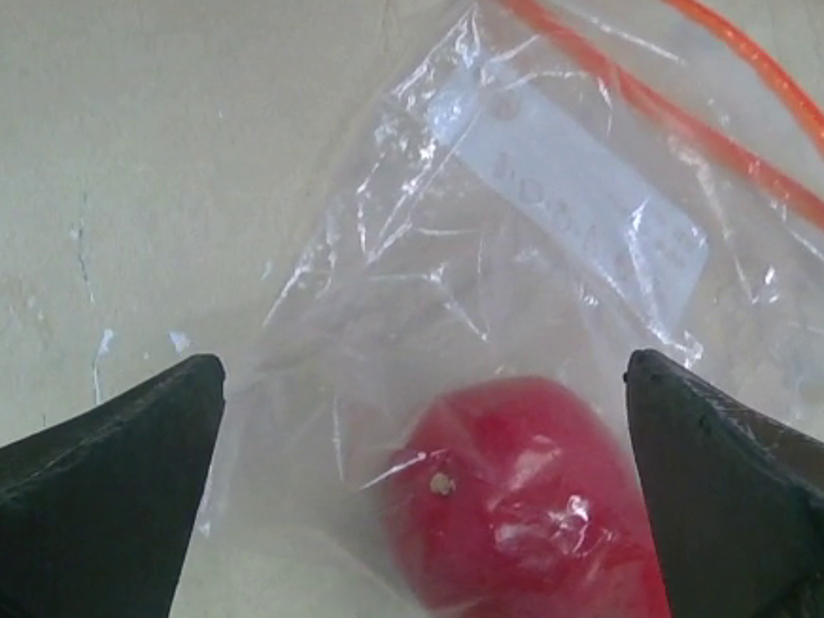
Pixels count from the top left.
**Question:** Which way should the camera pan to bring the bag at <594, 180> to the centre of the view, left or right?
**Answer:** right

**Question:** In a top-bottom mirrored copy of this photo, which side shows the bag at <594, 180>, left or right?
**Answer:** right

